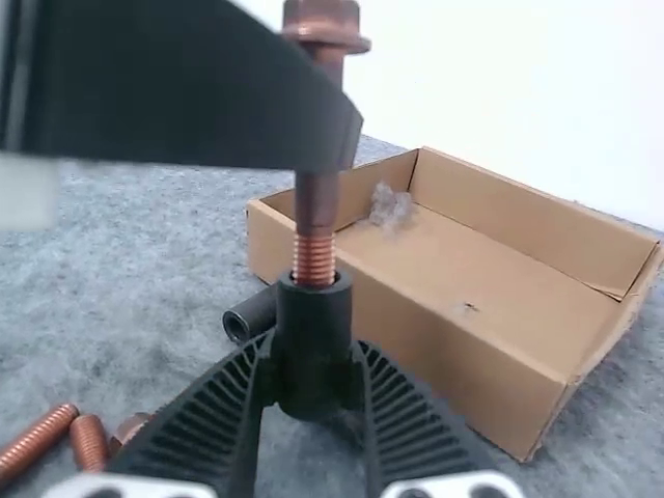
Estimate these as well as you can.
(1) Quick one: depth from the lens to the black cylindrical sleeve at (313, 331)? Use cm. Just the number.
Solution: 11.2
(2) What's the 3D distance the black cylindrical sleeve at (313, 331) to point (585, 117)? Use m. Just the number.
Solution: 0.336
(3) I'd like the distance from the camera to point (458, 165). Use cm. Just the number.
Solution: 30.3
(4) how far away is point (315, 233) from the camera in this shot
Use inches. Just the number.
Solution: 4.3
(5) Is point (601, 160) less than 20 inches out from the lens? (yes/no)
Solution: yes
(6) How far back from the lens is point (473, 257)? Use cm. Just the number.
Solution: 28.3
